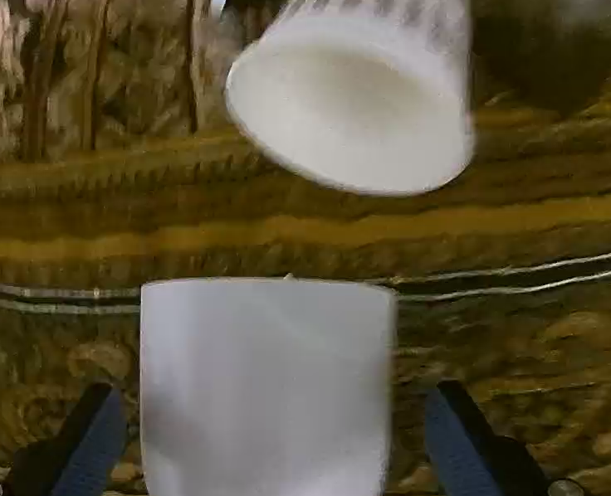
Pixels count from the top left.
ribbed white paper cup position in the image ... (366, 60)
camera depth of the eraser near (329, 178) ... no eraser in view
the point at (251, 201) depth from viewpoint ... 7.3 inches
